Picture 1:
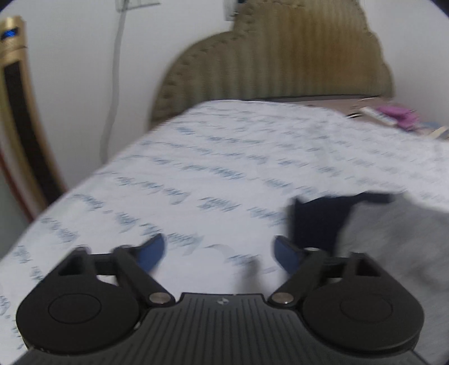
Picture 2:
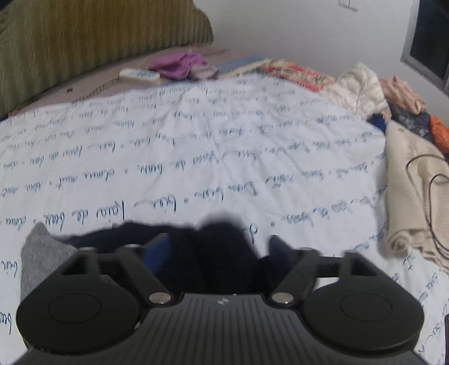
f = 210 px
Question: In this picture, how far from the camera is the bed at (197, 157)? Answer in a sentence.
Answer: The photo places the bed at (197, 157) at a depth of 30.8 centimetres.

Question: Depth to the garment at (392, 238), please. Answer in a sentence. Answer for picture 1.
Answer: In camera coordinates, the garment at (392, 238) has a depth of 15.9 centimetres.

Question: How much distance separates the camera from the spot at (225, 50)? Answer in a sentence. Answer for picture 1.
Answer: Along the camera's viewing axis, the spot at (225, 50) is 72.2 centimetres out.

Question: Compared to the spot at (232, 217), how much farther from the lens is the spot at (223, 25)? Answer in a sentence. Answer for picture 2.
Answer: The spot at (223, 25) sits deeper in the scene than the spot at (232, 217), by 128.3 centimetres.

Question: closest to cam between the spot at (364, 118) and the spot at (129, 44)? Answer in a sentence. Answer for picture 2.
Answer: The nearer to the camera, of the spot at (364, 118) and the spot at (129, 44), is the spot at (364, 118).

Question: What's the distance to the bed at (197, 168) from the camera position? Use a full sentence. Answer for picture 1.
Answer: The distance from the camera to the bed at (197, 168) comes out to 32.7 centimetres.

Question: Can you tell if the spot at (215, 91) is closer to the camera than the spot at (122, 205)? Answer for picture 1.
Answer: No.

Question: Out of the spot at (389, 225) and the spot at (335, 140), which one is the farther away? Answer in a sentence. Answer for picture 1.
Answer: Comparing how far the spot at (389, 225) and the spot at (335, 140) are from the camera, the farther is the spot at (335, 140).

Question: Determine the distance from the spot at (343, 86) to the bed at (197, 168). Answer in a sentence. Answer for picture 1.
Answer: The 3D distance between the spot at (343, 86) and the bed at (197, 168) comes to 126.2 centimetres.

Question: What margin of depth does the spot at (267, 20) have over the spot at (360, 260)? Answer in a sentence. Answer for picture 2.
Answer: Along the optical axis, the spot at (267, 20) is offset behind the spot at (360, 260) by 125.9 centimetres.

